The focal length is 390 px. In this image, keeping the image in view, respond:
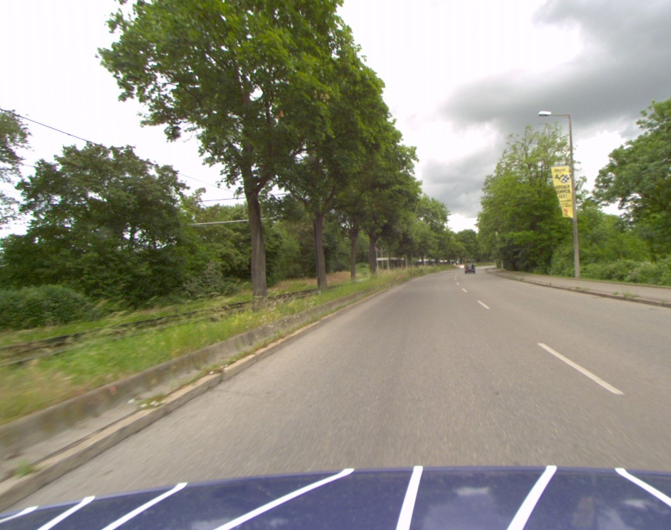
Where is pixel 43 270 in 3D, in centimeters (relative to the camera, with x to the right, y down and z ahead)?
(-1671, 34, 2788)

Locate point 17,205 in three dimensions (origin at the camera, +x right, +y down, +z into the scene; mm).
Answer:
(-18570, -3612, 28859)

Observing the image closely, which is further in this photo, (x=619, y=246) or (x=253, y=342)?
(x=619, y=246)

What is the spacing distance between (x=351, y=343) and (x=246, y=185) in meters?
6.91

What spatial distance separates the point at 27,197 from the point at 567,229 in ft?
132

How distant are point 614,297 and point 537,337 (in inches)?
326

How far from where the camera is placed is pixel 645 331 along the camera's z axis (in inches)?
281

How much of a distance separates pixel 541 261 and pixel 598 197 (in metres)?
8.47

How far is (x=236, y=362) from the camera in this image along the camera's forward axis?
7.06 metres

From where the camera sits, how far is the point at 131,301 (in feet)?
95.6

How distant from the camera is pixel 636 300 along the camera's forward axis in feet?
37.4

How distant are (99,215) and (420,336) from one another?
3179 cm

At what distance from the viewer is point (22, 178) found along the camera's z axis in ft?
76.5

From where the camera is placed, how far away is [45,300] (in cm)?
2364

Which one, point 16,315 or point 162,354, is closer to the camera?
point 162,354

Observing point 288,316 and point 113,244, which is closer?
point 288,316

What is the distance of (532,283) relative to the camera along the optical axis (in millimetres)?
24836

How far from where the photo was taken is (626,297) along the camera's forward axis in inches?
474

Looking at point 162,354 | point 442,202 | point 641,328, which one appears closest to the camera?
point 162,354

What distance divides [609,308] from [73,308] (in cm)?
2634

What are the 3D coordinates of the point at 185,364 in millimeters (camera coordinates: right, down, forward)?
(-2056, 1442, 6309)

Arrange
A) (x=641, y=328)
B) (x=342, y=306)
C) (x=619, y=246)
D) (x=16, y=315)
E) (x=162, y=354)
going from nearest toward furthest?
(x=162, y=354) → (x=641, y=328) → (x=342, y=306) → (x=16, y=315) → (x=619, y=246)

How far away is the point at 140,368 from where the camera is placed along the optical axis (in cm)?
567
